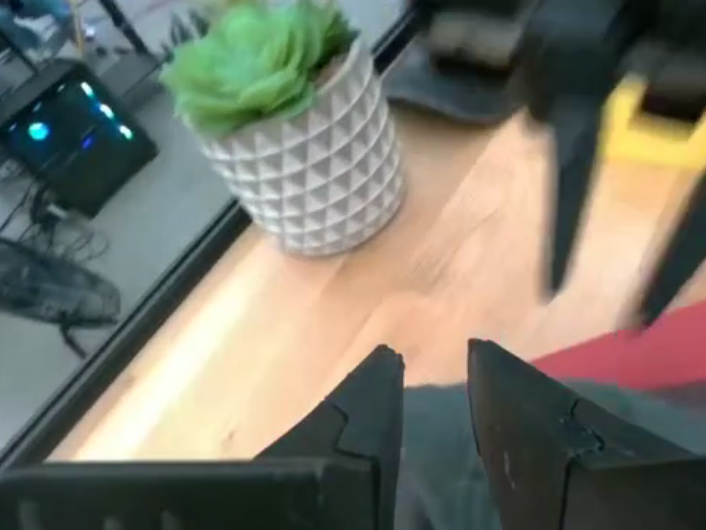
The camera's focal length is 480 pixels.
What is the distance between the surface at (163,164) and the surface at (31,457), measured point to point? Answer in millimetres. 1999
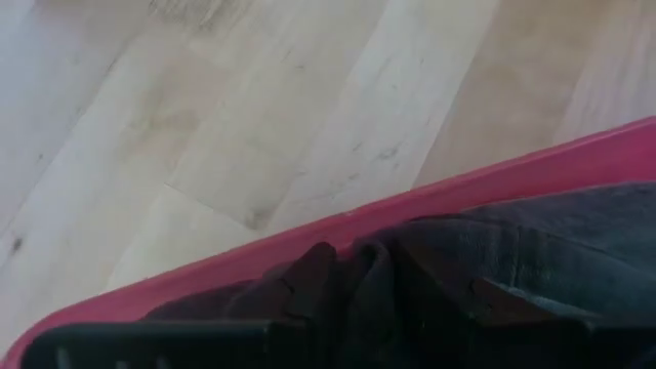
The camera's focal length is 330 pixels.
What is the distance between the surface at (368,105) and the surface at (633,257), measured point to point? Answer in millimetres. 111
